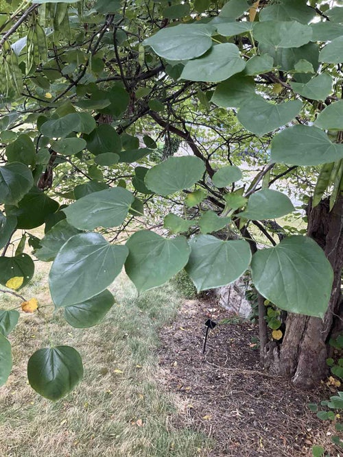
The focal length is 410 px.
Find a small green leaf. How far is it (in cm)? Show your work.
Position in the image: (294, 275)
Edge pixels: (258, 251), (328, 300)
Apparent size = √((328 − 258)² + (300 − 251)²) = 85 px
Real size ≈ 10.0 cm
Distance from the camera = focal length × real size / apparent size = 410 × 10.0 / 85 = 48.2 cm
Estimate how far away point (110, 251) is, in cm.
50.0
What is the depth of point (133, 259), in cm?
49.9
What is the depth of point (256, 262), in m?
0.491
